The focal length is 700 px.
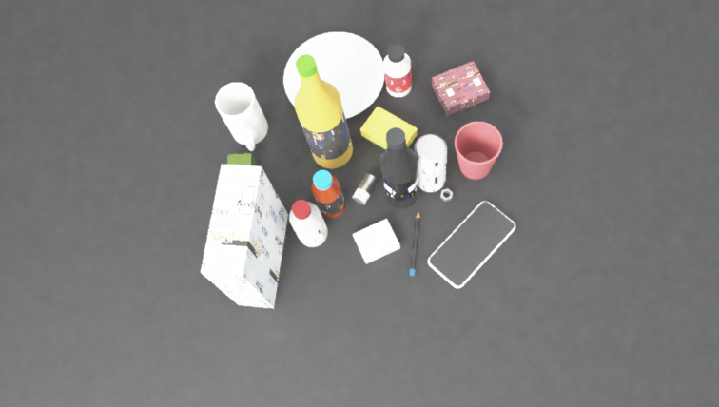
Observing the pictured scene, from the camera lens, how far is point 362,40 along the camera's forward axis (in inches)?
54.17

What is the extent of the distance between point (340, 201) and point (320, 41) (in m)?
0.36

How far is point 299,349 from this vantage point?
46.72 inches

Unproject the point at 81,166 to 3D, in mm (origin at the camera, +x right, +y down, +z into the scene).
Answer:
(-540, -71, 1353)

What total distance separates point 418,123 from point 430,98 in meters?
0.06

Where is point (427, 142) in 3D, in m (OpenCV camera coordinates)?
(0.111, -0.100, 1.153)

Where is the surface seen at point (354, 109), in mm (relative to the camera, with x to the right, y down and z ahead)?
(-10, -176, 1325)

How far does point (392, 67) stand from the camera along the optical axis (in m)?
1.26

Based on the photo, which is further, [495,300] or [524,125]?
[524,125]

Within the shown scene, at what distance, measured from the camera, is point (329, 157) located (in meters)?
1.25

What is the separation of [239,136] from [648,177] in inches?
28.86

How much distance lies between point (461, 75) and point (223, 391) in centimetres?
70.5

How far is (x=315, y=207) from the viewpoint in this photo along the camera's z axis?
3.849ft

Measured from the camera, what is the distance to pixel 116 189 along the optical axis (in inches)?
52.30

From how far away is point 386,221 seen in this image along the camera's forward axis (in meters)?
1.23

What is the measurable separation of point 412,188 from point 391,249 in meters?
0.11

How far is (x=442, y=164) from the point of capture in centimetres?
116.6

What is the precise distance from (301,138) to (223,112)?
153 mm

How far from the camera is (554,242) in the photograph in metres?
1.21
